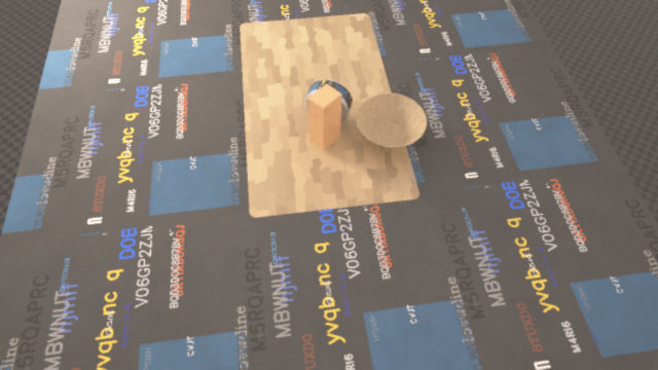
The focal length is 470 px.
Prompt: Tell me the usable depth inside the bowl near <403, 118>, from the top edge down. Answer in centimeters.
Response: 4.3

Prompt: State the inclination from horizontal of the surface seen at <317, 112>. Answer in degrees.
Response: 89

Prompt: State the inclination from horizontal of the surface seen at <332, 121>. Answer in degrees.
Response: 90

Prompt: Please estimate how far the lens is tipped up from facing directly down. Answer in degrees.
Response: 33

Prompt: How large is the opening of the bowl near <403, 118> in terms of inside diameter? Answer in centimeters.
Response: 12.5

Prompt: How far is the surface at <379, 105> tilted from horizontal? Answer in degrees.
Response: 53

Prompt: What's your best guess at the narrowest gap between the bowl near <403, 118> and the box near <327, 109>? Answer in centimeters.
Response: 2.8

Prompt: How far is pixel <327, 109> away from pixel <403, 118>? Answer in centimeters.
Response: 18.1

